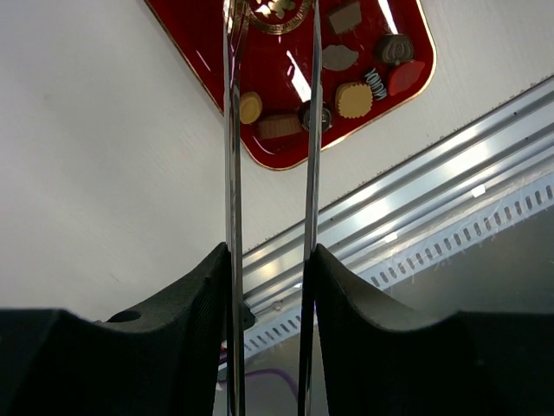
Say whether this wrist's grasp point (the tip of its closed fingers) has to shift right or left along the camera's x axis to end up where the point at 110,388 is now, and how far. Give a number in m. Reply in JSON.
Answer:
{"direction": "left", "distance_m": 0.018}

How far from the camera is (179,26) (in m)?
0.25

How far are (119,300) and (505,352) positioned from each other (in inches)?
16.31

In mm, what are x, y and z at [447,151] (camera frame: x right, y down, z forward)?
(159, -55, 317)

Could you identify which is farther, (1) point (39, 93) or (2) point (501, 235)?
(2) point (501, 235)

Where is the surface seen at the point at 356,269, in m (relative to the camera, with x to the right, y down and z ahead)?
(0.086, 0.065, 0.371)

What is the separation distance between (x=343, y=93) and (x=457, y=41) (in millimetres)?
104

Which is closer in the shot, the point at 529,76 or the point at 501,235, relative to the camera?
the point at 529,76

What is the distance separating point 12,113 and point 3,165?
0.05 meters

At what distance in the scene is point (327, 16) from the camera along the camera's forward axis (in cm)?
24.5

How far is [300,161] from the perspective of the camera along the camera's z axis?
0.972ft

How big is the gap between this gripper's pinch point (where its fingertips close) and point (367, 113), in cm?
18.2

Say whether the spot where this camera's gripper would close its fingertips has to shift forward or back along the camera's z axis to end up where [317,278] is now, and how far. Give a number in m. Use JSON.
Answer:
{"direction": "back", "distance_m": 0.028}

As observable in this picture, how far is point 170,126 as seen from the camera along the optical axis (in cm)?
29.4

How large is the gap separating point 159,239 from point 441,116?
0.29 metres

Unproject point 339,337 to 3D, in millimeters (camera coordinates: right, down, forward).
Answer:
(15, 31, 83)

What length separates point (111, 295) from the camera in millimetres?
380

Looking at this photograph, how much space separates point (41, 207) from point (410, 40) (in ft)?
1.18

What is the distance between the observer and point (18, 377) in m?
0.03

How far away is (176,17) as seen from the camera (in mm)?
252

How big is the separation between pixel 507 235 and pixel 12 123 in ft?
1.62

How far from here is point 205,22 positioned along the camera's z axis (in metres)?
0.26

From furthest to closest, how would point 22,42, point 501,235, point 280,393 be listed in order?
point 280,393 → point 501,235 → point 22,42

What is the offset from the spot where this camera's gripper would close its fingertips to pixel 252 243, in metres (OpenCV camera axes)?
(-0.023, 0.017, 0.206)

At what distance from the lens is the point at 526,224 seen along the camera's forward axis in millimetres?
360

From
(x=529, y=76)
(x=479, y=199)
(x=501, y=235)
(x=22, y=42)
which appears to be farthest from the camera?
(x=501, y=235)

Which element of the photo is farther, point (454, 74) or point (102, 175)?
point (102, 175)
